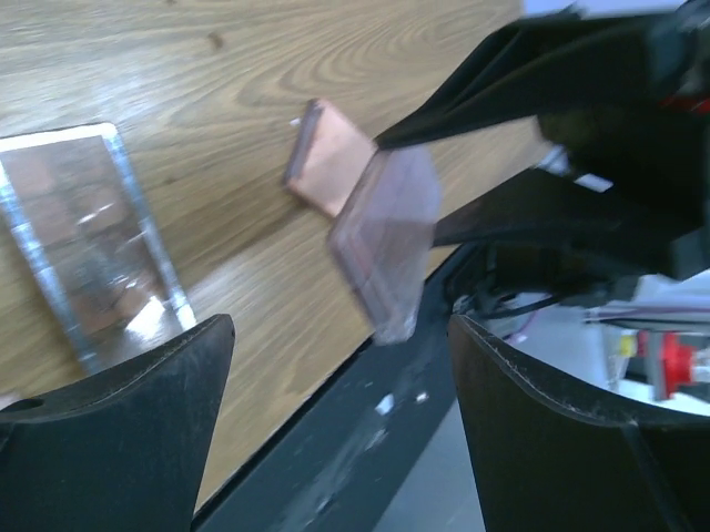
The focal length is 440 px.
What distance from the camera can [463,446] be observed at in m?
0.435

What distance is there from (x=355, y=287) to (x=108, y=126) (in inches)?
5.41

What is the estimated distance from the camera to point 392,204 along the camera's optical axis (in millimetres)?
187

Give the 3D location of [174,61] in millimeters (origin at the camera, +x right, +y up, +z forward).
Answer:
(-95, 108, 222)

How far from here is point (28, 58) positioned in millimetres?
178

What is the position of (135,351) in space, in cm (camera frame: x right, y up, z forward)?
(-10.3, -3.8, 20.1)

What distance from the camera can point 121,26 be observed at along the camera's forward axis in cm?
20.3

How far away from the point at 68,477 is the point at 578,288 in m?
0.397

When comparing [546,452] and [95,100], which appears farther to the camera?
[95,100]

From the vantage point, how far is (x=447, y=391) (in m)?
0.412

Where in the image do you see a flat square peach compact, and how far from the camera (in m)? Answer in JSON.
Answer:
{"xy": [327, 155], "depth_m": 0.286}

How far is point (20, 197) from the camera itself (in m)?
0.168

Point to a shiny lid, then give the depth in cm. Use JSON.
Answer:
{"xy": [89, 238], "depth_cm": 18.7}

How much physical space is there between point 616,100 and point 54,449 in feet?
0.536

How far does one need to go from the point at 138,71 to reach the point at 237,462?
0.215m

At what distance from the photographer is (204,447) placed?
124mm

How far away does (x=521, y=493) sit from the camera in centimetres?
8.5

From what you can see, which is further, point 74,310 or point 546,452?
point 74,310

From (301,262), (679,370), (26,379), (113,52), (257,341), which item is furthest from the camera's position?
(679,370)
